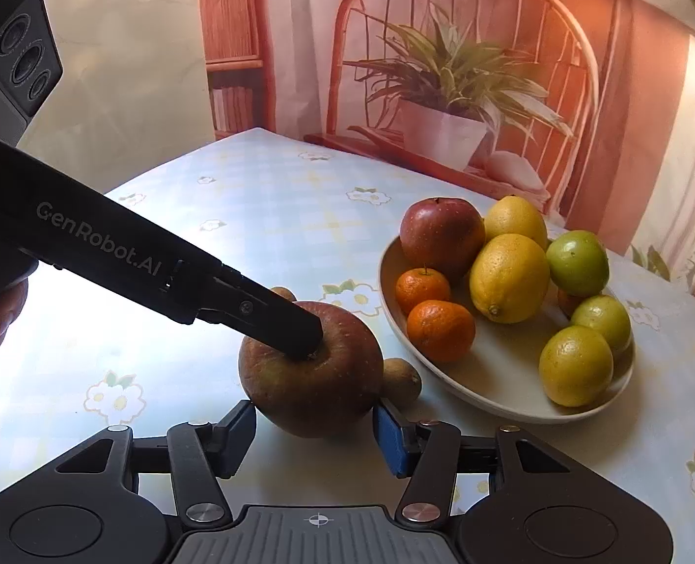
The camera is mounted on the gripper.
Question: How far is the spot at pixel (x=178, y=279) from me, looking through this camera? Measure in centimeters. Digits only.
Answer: 8.0

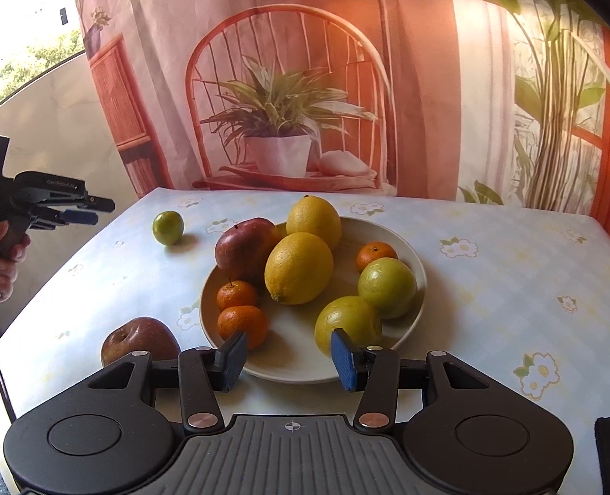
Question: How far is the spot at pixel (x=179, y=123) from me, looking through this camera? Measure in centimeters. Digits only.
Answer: 56.6

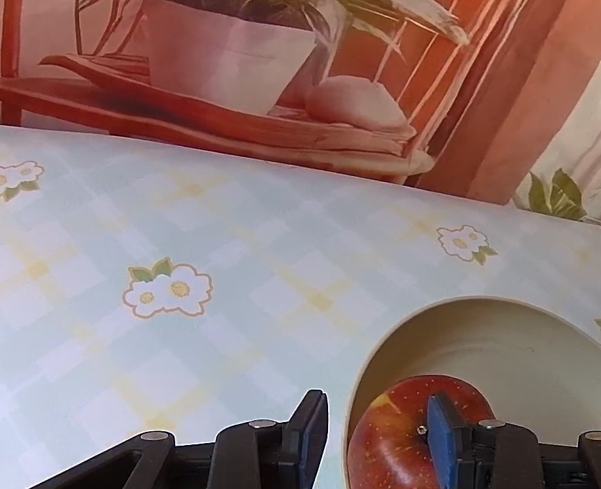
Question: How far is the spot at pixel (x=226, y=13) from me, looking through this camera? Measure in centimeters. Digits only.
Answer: 34.7

